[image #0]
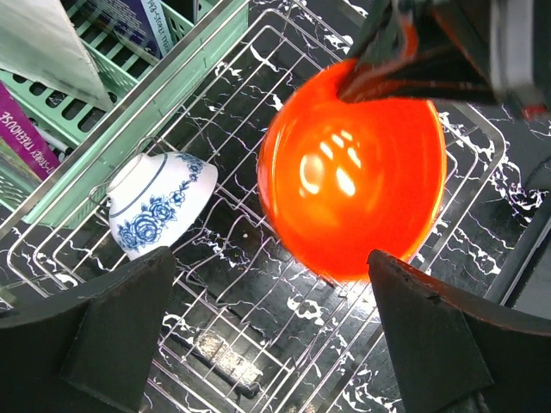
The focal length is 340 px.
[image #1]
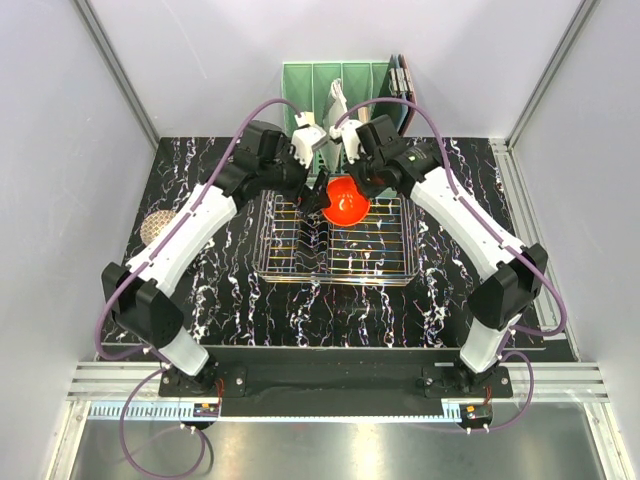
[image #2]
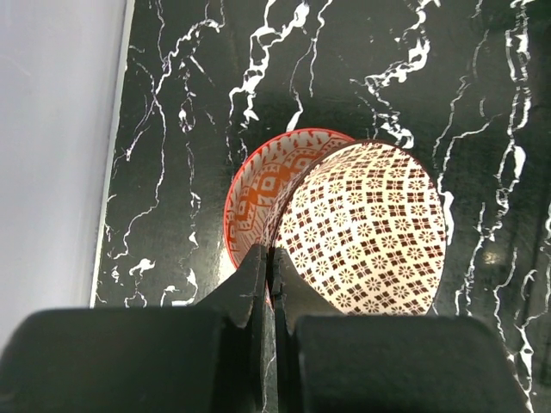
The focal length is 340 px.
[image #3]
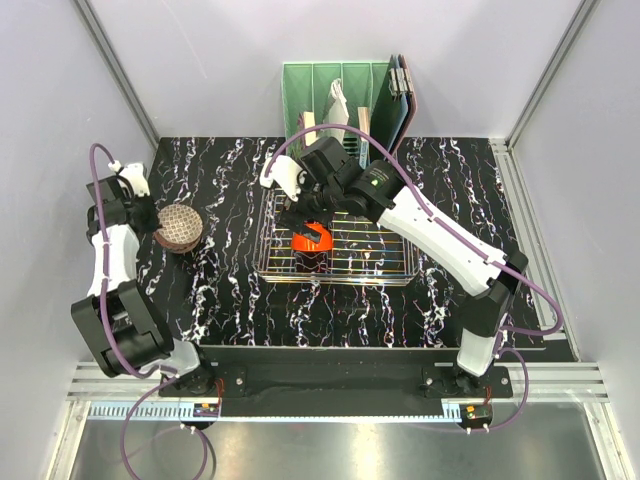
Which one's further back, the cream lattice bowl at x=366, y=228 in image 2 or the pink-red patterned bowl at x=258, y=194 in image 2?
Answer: The pink-red patterned bowl.
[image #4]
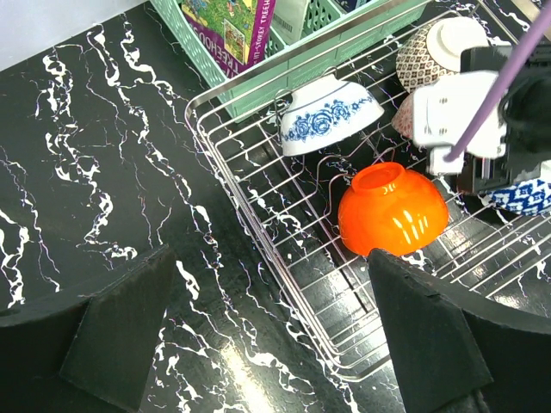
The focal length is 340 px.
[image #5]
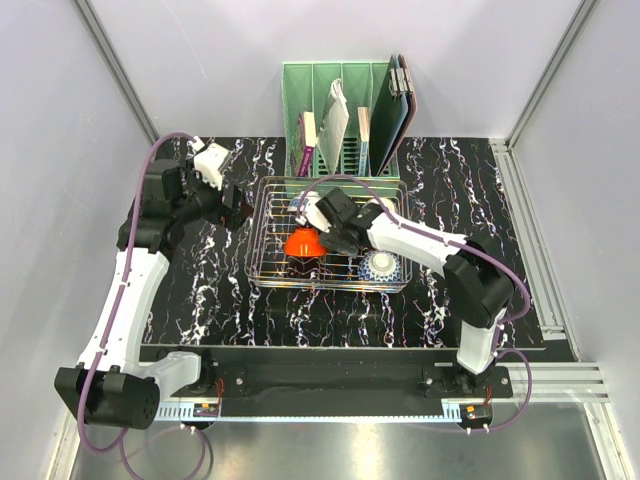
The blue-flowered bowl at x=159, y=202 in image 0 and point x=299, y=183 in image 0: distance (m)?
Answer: ~0.13 meters.
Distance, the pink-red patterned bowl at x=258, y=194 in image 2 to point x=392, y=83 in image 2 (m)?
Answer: ~0.16 meters.
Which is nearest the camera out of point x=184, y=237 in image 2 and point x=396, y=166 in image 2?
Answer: Point x=396, y=166 in image 2.
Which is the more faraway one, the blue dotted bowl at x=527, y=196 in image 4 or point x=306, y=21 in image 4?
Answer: Point x=306, y=21 in image 4.
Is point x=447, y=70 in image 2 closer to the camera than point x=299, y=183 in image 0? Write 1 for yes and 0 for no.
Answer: 0
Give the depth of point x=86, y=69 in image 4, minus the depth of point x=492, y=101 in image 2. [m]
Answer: 0.19 meters.
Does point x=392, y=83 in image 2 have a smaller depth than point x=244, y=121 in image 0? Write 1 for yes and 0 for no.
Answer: 1
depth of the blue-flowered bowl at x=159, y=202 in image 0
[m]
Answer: ~0.27 meters.
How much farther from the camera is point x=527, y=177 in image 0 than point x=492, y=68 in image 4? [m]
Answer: 0.20 meters.
